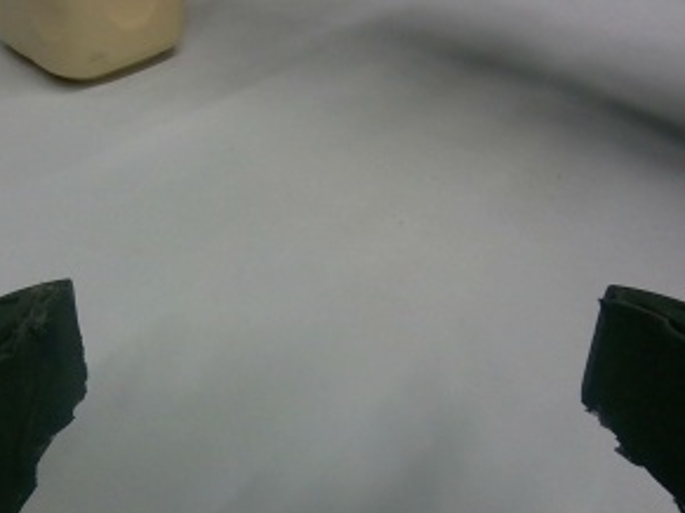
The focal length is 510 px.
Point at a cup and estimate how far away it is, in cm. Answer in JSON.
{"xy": [85, 36], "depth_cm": 23.3}
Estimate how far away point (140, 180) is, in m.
0.214
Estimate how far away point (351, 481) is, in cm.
14.3
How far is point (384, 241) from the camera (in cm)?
20.6
